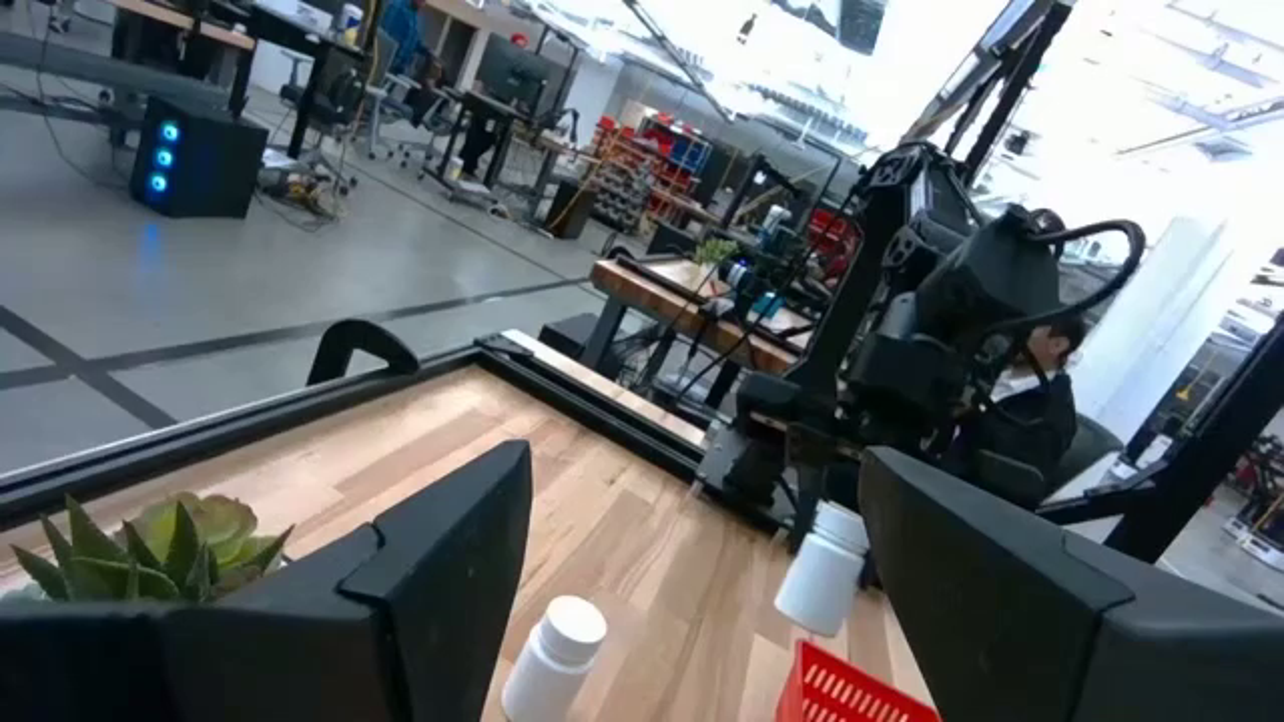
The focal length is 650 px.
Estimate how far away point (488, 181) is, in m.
5.160
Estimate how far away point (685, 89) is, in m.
4.924
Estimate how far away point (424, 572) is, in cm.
6.5
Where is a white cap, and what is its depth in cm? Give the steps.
Location: (572, 624)
Opposite edges: (543, 616), (599, 644)
Size in the image = √((599 - 543)² + (644 - 616)²) = 63 px
True size ≈ 3.4 cm
Depth = focal length · true size / size in the image = 650 · 3.4 / 63 = 35.1 cm
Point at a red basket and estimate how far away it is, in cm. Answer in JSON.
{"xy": [831, 692], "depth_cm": 44.9}
